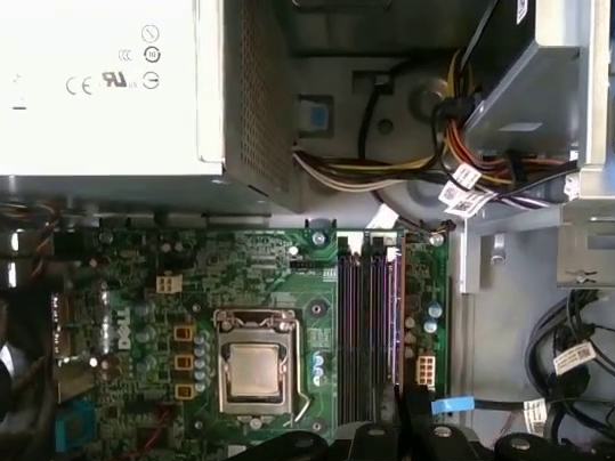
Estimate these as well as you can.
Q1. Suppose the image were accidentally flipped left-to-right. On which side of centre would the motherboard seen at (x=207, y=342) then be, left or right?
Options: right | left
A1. right

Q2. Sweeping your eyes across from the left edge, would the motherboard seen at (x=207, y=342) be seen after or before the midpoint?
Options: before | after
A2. before

